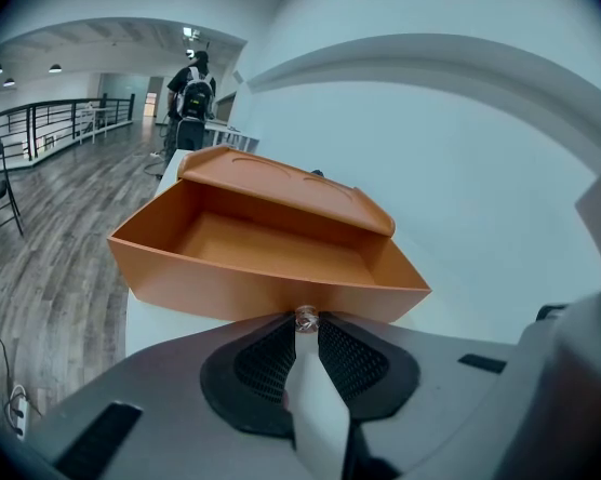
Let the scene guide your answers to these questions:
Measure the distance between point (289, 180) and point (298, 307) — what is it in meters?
0.152

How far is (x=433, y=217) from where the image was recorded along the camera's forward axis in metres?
0.480

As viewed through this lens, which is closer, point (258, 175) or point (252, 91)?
point (258, 175)

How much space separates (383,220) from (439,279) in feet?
0.994

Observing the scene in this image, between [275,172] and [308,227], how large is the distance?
0.084m

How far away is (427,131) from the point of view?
44.5 centimetres

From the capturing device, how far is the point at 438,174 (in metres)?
0.448

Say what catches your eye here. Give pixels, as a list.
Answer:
- small clear knob [306, 317]

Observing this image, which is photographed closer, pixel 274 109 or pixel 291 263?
pixel 291 263

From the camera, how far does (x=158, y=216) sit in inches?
4.43

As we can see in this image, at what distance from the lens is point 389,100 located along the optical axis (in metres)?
0.531

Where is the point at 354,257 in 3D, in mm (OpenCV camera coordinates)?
(66, 22, 194)

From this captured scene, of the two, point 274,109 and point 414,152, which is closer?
point 414,152

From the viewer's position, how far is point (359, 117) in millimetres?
670

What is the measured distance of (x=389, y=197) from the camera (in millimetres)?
612

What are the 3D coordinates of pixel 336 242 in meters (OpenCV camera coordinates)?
(0.053, 0.004, 0.236)

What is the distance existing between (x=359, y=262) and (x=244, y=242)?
5.26 inches

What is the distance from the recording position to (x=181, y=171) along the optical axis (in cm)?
12.1
